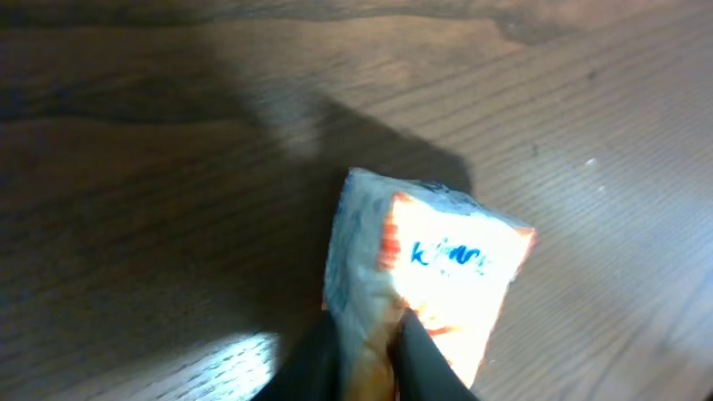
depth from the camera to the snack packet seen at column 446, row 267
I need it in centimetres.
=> 8.1 centimetres.
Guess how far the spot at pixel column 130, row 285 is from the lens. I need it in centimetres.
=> Somewhere near 7.9 centimetres.
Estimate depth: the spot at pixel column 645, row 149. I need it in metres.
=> 0.171 metres.
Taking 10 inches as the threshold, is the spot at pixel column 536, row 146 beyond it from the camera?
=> no
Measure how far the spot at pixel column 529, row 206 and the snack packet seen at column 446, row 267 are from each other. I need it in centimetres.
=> Roughly 7.6 centimetres in a straight line.
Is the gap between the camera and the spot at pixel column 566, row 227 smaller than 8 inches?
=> yes
